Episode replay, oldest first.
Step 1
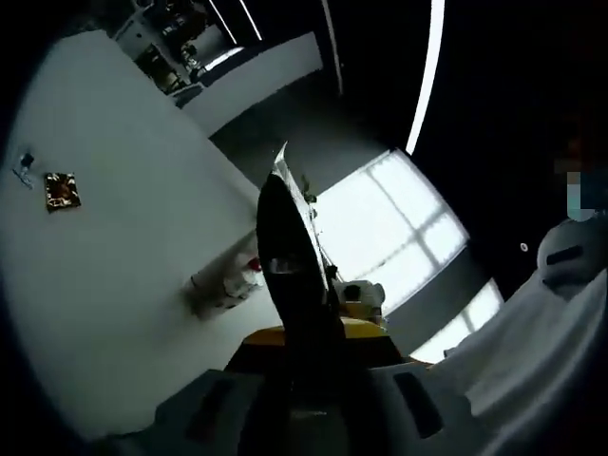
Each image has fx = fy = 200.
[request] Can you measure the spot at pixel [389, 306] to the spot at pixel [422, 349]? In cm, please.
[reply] Best guess: 79 centimetres.
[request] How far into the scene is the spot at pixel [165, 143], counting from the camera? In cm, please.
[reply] Depth: 49 centimetres.
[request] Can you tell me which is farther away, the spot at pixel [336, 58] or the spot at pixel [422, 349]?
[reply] I'd go with the spot at pixel [336, 58].
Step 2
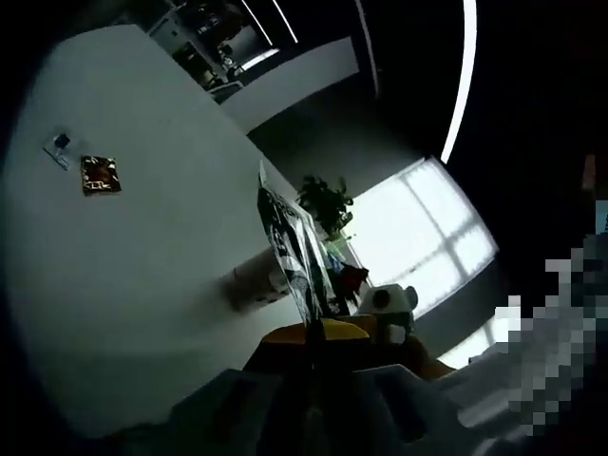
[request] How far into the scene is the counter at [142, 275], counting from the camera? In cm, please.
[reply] I'd say 17 centimetres.
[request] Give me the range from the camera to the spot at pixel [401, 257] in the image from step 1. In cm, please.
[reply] Approximately 236 centimetres.
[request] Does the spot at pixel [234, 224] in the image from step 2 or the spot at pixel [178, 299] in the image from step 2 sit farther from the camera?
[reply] The spot at pixel [234, 224] in the image from step 2 is further away.
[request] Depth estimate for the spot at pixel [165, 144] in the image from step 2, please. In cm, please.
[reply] I'd estimate 32 centimetres.
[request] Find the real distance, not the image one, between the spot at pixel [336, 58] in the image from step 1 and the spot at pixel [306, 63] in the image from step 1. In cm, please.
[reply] Just about 48 centimetres.
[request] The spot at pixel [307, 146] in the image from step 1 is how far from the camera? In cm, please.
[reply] Looks like 288 centimetres.
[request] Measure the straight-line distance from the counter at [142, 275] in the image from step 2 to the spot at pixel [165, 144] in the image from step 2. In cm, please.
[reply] Just about 30 centimetres.
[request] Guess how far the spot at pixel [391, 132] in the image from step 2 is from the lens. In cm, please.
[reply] Close to 269 centimetres.
